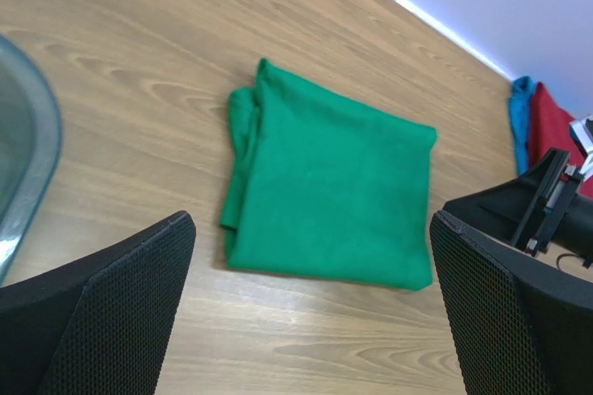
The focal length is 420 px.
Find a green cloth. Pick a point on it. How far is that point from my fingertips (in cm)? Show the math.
Where the fingertips would meet: pixel (311, 222), depth ≈ 14.9 cm
Green cloth: pixel (323, 217), depth ≈ 43.8 cm
Ahead = object depth − fingertip depth = 43.8 − 14.9 = 28.9 cm
Right of the fingertips ≈ 0.2 cm
Down from the fingertips ≈ 3.1 cm
Distance = √(ahead² + right² + down²) = √(28.9² + 0.2² + 3.1²) = 29.1 cm
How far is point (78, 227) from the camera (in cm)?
32.1
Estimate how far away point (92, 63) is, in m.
0.361
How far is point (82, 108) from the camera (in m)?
0.346
